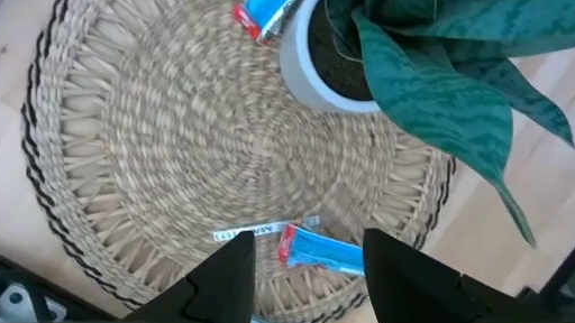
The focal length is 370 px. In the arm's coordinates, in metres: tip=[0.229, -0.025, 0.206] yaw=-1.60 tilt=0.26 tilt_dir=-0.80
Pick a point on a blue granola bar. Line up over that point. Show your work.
Blue granola bar: at (320, 250)
Spot straight below the gripper: (242, 160)
Gap right in the picture ≈ 0.062 m
Gap up in the picture ≈ -0.075 m
Picture right, in the arm's axes = (cos(yaw), sin(yaw)) = (cos(-1.60), sin(-1.60)) = (-0.029, -1.000)
Picture up, in the arm's axes = (-sin(yaw), cos(yaw)) = (1.000, -0.029)
Move = gap right * picture right + gap up * picture up = 0.062 * (-0.029, -1.000) + (-0.075) * (1.000, -0.029) = (-0.077, -0.060) m
New position = tip + move = (0.229, -0.025) + (-0.077, -0.060) = (0.152, -0.085) m
Length of the move = sqrt((-0.077)^2 + (-0.060)^2) = 0.098 m
Already lined up (within 0.02 m)? 0.098 >= 0.02, so no
